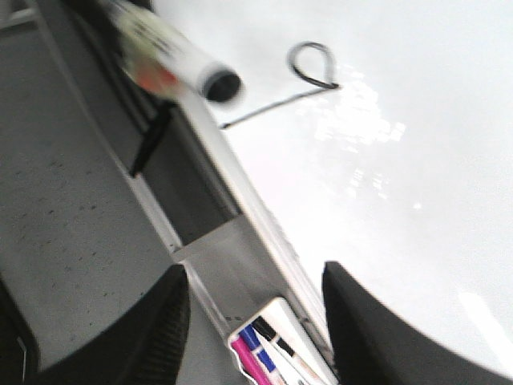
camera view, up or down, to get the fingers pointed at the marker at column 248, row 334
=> down
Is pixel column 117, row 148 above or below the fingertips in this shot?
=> above
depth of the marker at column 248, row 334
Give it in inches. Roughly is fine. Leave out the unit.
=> 18
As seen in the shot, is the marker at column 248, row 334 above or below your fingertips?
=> below
